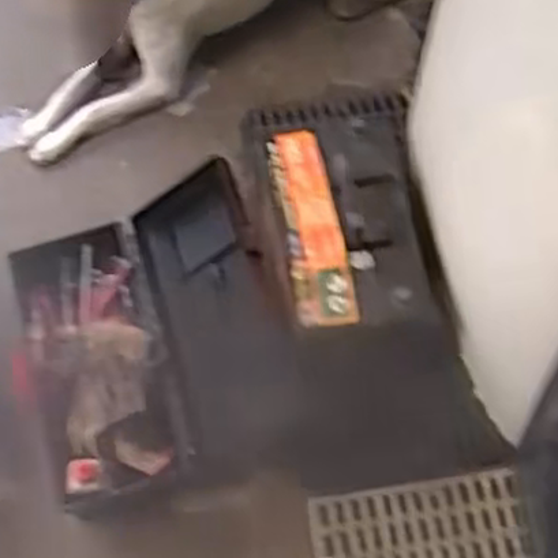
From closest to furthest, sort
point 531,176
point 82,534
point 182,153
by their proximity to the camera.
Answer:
point 531,176 → point 82,534 → point 182,153

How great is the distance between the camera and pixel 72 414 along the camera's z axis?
1.212 meters

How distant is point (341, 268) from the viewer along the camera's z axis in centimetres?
115.5

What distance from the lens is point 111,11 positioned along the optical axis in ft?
4.511

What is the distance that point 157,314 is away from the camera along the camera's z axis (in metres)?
1.297

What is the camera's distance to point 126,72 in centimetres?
155.3

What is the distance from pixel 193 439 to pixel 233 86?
1.979 feet

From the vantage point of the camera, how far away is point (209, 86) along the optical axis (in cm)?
153.5

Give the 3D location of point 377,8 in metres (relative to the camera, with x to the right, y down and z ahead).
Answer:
(0.165, -0.454, 1.628)

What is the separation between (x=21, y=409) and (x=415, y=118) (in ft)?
2.041

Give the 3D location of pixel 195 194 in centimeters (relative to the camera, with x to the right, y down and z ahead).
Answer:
(-11.1, -11.3, 129.5)

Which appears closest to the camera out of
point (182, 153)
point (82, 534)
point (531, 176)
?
point (531, 176)

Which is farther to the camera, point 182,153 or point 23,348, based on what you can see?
point 182,153

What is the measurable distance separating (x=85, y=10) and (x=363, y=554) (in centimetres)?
83.8

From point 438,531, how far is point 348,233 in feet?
1.294

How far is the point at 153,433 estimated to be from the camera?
122.4cm

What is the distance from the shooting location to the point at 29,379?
4.134 ft

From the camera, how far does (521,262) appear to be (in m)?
1.096

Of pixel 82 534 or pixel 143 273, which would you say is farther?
pixel 143 273

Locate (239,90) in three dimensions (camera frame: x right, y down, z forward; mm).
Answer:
(-64, -302, 1560)

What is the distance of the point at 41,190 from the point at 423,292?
0.638 m

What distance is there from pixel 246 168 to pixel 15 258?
0.361 meters

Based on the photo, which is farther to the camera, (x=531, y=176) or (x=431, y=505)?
(x=431, y=505)
